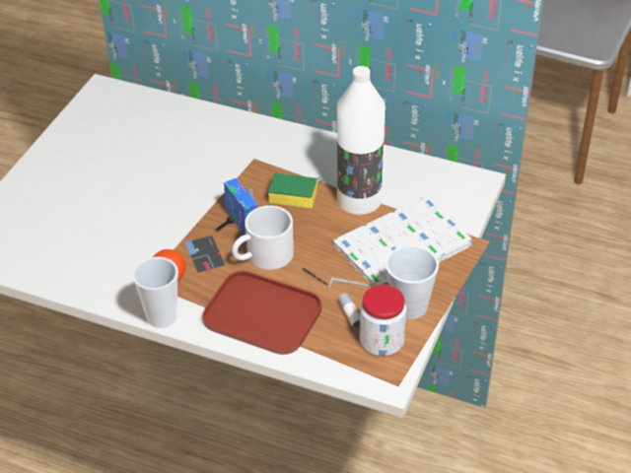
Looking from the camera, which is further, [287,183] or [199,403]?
[199,403]

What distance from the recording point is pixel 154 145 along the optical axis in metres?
2.507

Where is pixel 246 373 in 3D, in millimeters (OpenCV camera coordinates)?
(-180, 362, 3169)

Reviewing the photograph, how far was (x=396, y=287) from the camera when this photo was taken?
6.862 ft

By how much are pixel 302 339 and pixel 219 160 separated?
0.527m

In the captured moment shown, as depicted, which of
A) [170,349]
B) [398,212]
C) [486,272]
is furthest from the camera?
[170,349]

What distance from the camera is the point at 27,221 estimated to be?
2348 mm

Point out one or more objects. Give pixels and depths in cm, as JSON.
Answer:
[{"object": "tray", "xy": [262, 312], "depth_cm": 216.3}, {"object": "card", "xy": [205, 253], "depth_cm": 227.5}]

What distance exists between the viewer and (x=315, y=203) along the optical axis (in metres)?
2.372

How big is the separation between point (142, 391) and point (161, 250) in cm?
102.4

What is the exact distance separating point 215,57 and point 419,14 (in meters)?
0.508

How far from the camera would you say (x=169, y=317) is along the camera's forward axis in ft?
6.985

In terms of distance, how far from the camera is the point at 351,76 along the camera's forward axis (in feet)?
8.258

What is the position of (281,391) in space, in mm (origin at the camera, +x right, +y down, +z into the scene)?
(-88, 403, 3125)

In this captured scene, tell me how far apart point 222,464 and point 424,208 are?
0.984 m

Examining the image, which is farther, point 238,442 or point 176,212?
point 238,442

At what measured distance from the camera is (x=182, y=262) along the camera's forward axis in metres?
2.193

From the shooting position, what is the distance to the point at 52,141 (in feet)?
8.271
